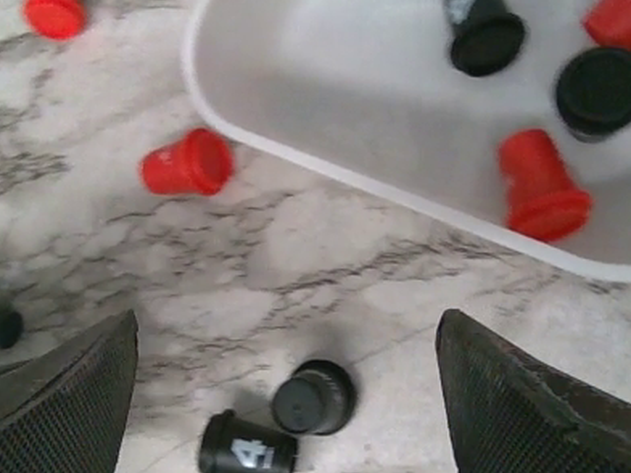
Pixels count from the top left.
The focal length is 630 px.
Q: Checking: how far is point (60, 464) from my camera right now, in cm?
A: 9.8 centimetres.
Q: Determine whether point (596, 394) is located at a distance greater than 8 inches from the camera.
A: Nope.
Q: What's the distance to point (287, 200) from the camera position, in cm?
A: 33.9 centimetres.
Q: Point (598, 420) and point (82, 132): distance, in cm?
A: 36.9 centimetres.
